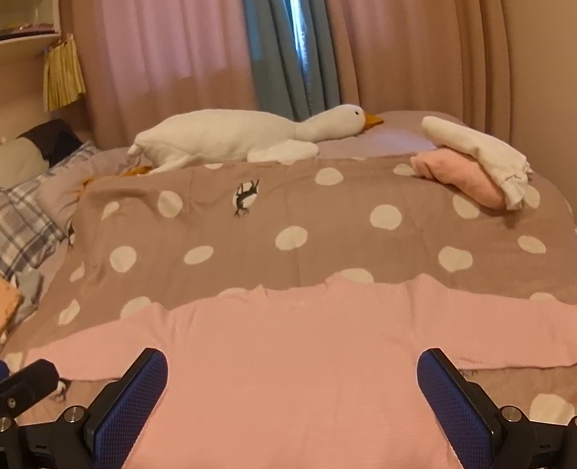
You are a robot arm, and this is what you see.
The extra depth of the spot at column 59, row 151 over the spot at column 508, row 282 is 29 inches.
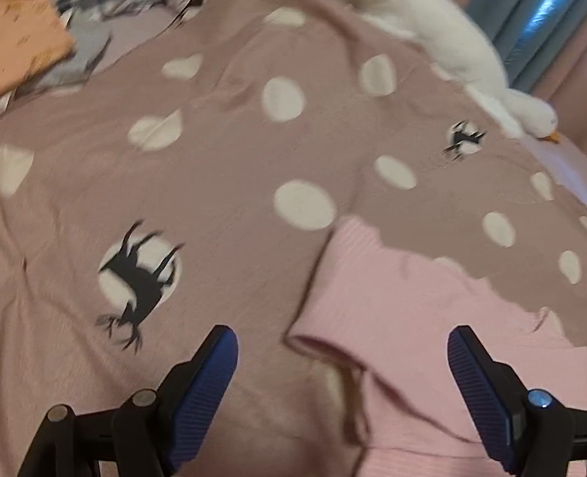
The extra depth of the spot at column 159, row 227 over the spot at column 86, row 376 is 4 inches.
